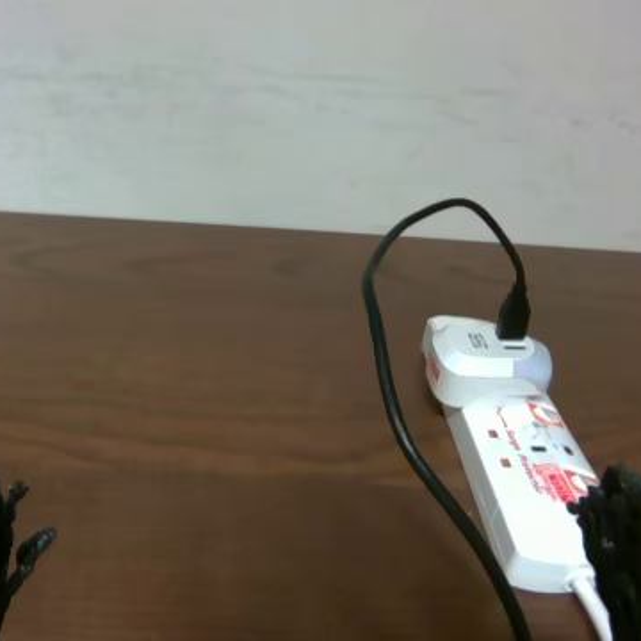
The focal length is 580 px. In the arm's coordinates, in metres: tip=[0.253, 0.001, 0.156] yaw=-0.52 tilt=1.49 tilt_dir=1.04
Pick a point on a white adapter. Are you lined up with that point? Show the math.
White adapter: at (529, 470)
Spot straight below the gripper: below the picture
Error right in the picture ≈ 0.135 m
Error up in the picture ≈ 0.165 m
Picture right, in the arm's axes = (cos(yaw), sin(yaw)) = (cos(-0.52), sin(-0.52)) = (0.868, -0.497)
Picture up, in the arm's axes = (-sin(yaw), cos(yaw)) = (0.497, 0.868)
Move = error right × picture right + error up × picture up = 0.135 × (0.868, -0.497) + 0.165 × (0.497, 0.868) = (0.199, 0.076) m
Target = tip + move = (0.253, 0.001) + (0.199, 0.076) = (0.452, 0.077) m
Distance to move = √(0.199² + 0.076²) = 0.213 m
Lined up (within 0.02 m)? 0.213 ≥ 0.02, so no
